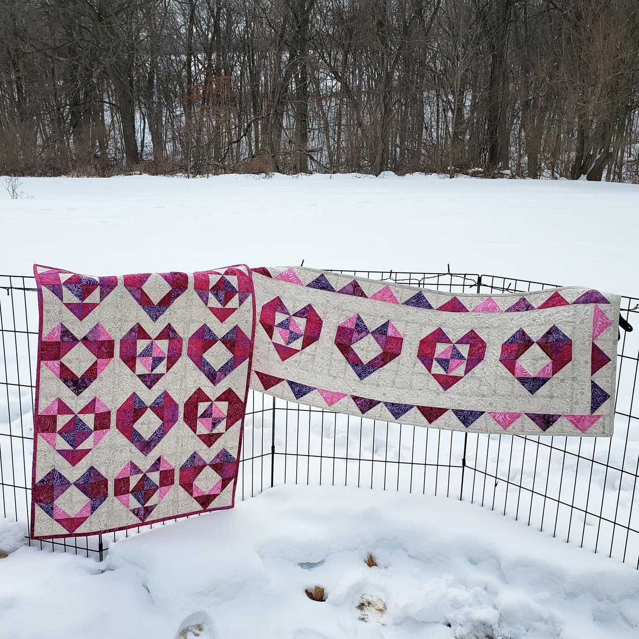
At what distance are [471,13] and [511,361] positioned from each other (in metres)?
16.5

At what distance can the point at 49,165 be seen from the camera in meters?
17.1

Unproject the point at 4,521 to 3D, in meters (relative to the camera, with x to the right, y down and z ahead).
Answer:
(-1.47, 0.94, 2.80)

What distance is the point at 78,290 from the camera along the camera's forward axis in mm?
2381

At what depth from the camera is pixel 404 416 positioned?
2.79 metres

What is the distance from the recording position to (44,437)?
96.7 inches

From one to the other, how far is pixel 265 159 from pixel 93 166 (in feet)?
17.9

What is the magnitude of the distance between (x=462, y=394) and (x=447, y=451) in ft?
3.15

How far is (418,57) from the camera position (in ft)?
57.8

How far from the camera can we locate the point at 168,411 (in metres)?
2.64

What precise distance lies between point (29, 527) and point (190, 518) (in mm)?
706

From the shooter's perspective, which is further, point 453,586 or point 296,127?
point 296,127

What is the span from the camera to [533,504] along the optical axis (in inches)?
121

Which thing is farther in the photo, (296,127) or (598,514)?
(296,127)

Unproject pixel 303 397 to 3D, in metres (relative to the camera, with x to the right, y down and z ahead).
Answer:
(-0.08, 0.37, 2.83)

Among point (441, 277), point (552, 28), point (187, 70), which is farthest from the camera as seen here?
point (187, 70)

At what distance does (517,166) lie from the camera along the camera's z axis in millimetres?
17000

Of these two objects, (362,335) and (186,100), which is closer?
(362,335)

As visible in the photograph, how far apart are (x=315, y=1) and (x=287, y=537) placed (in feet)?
58.3

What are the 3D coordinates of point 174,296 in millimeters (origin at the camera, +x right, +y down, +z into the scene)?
(-613, -95, 2531)

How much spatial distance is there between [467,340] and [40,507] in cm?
198

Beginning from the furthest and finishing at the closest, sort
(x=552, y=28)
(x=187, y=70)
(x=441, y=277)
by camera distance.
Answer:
(x=187, y=70) → (x=552, y=28) → (x=441, y=277)

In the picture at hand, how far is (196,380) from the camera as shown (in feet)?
8.73
